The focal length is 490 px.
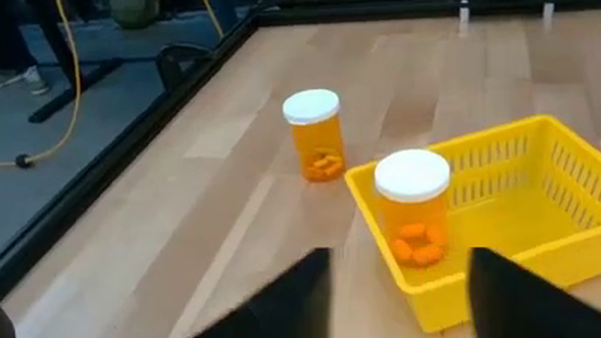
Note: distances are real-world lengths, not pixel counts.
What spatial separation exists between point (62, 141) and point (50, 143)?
89 millimetres

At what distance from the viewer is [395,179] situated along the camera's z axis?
0.28 metres

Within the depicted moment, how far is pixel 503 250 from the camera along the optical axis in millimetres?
306

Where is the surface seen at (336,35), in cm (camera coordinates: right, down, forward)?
(5.2, -18.2, 67.7)

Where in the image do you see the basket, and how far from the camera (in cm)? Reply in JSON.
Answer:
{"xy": [569, 211], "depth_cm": 31.1}

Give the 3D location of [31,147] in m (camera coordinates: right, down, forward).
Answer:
(-1.400, -0.108, 2.702)

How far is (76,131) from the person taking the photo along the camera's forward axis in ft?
9.02

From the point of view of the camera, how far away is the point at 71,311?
0.34 meters

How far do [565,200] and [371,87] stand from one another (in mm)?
266

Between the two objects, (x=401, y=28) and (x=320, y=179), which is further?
(x=401, y=28)

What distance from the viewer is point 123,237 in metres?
0.40

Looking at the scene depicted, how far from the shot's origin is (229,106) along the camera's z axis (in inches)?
21.90

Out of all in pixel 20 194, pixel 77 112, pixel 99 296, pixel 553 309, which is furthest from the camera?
pixel 77 112

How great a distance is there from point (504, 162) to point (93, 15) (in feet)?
12.64

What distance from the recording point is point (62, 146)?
8.664 ft

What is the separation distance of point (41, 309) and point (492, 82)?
1.458 ft

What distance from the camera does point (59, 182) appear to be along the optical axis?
2.33m

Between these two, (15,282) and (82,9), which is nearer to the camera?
(15,282)
